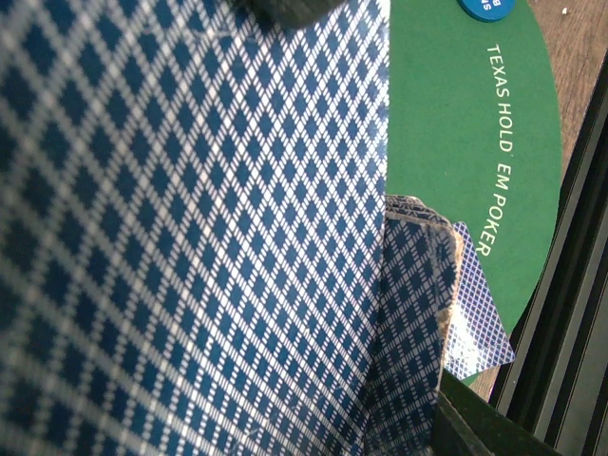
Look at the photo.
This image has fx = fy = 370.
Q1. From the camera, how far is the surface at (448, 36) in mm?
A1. 279 mm

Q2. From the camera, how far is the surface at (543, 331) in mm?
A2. 270 mm

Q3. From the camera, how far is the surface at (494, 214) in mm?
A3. 264 mm

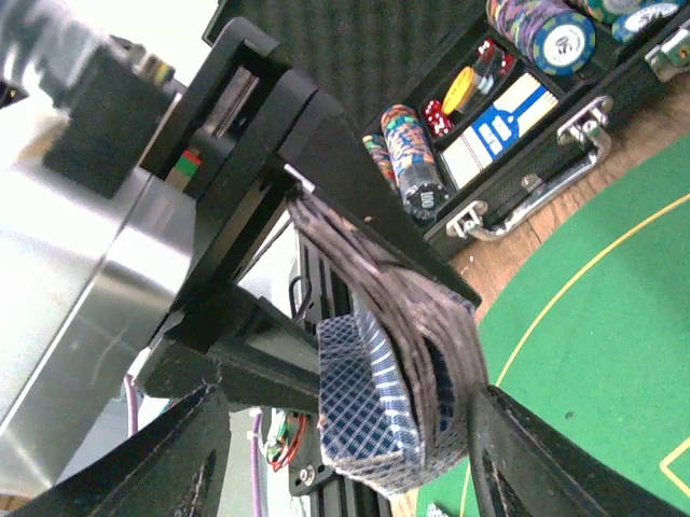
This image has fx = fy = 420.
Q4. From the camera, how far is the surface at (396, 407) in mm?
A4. 96 mm

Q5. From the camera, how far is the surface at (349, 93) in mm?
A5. 469 mm

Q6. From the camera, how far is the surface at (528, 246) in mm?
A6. 294 mm

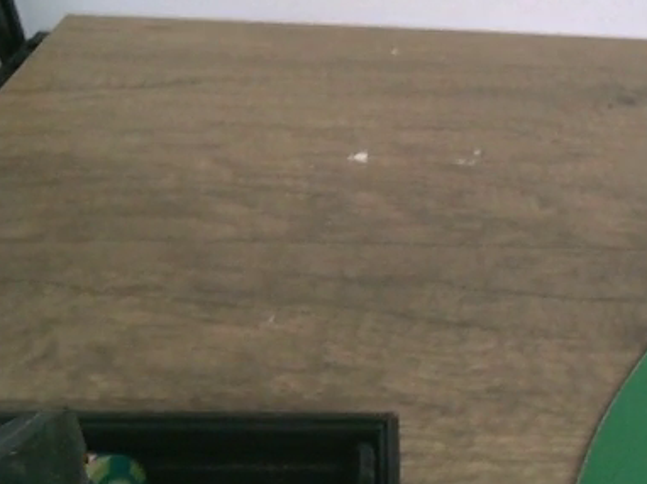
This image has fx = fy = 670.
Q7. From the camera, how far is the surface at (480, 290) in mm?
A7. 277 mm

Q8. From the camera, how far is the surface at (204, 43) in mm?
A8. 453 mm

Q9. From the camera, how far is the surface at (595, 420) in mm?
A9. 228 mm

